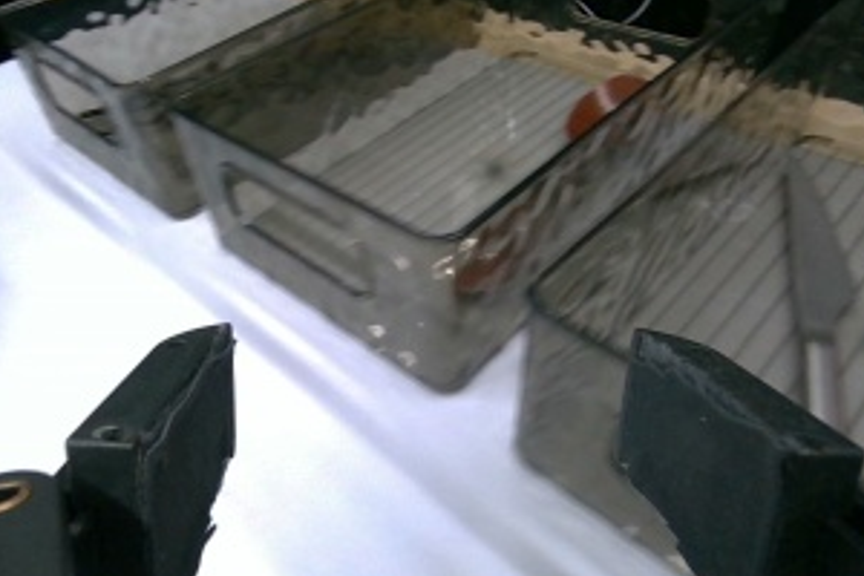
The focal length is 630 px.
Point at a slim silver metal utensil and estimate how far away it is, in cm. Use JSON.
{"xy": [822, 280], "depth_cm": 25.2}
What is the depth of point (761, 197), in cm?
29.2
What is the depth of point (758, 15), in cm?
27.6
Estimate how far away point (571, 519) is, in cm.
19.6
